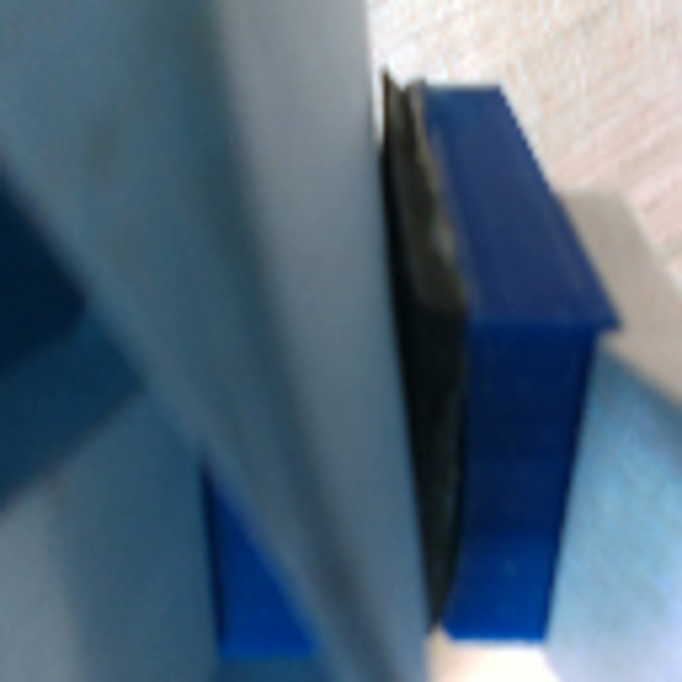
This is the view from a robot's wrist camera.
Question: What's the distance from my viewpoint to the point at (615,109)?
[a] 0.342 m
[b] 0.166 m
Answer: b

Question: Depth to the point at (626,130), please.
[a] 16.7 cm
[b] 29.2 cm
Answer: a

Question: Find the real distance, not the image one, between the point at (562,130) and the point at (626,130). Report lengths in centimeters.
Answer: 1.5 cm

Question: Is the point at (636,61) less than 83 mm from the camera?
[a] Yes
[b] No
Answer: b

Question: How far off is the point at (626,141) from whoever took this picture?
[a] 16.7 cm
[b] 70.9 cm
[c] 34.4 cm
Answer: a

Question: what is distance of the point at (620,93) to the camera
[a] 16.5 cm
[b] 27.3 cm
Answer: a

